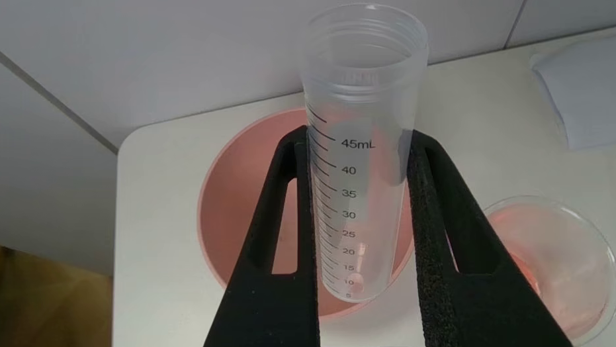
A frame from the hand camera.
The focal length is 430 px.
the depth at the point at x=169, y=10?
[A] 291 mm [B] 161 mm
A
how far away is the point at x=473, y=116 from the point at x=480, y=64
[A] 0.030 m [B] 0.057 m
B
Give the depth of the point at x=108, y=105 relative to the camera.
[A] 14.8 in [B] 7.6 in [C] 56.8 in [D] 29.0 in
A
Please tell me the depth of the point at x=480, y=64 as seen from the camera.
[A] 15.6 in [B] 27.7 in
A
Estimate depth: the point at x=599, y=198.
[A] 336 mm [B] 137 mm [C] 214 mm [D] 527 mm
A
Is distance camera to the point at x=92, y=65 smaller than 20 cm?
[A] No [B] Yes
A
